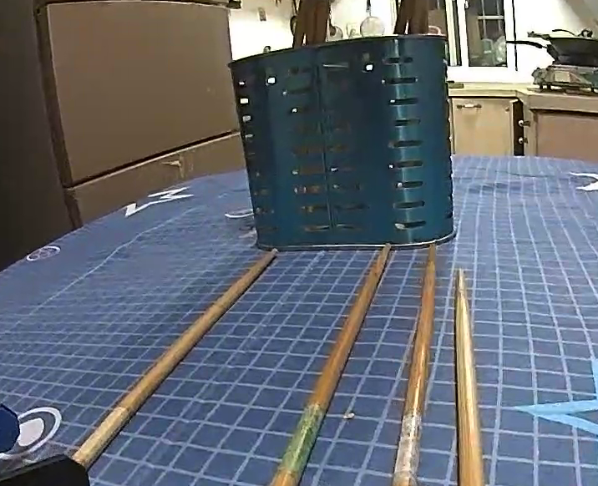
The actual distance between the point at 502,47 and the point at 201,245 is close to 331 cm.
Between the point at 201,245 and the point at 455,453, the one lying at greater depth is the point at 201,245.
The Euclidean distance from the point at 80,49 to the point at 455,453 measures 94 cm.
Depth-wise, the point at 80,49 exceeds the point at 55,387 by 61 cm.
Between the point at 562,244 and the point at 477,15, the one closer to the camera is the point at 562,244.
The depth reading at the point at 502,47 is 311 cm.
